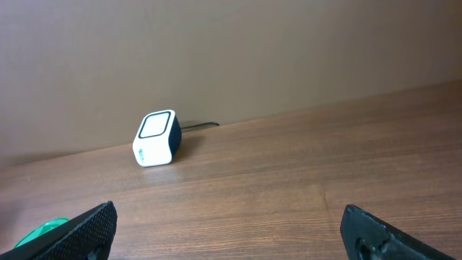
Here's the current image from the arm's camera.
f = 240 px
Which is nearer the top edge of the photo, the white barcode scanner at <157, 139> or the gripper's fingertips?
The white barcode scanner at <157, 139> is closer to the top edge than the gripper's fingertips.

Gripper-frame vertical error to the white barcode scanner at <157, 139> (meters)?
Move 0.162 m down.

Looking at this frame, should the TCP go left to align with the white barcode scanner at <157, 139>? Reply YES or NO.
YES

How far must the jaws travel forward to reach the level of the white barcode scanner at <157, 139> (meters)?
0.382 m along the approach axis.

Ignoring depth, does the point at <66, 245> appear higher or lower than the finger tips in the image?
The point at <66, 245> is lower in the image.

